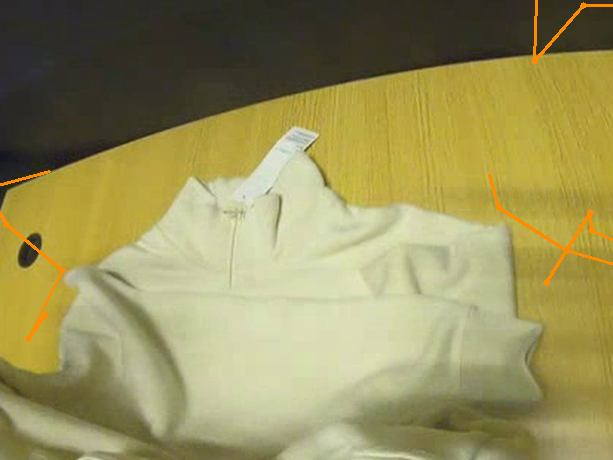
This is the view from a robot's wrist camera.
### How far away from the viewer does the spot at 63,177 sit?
The spot at 63,177 appears at a camera distance of 68.0 cm.

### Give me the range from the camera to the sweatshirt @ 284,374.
The z-distance from the camera to the sweatshirt @ 284,374 is 38.7 cm.

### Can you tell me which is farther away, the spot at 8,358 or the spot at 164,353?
From the camera's viewpoint, the farther of the spot at 8,358 and the spot at 164,353 is the spot at 8,358.

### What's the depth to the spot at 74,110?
The depth of the spot at 74,110 is 55.6 cm.

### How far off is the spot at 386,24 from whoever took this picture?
From the lens, the spot at 386,24 is about 43.4 cm away.

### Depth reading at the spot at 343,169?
Along the camera's viewing axis, the spot at 343,169 is 47.8 cm out.

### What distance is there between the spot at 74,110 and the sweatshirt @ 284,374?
Going straight from the spot at 74,110 to the sweatshirt @ 284,374 covers 46.2 cm.

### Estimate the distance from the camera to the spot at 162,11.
Seen from the camera, the spot at 162,11 lies at a depth of 41.3 cm.

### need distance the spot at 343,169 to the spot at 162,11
distance from the spot at 343,169 to the spot at 162,11 is roughly 26.6 cm

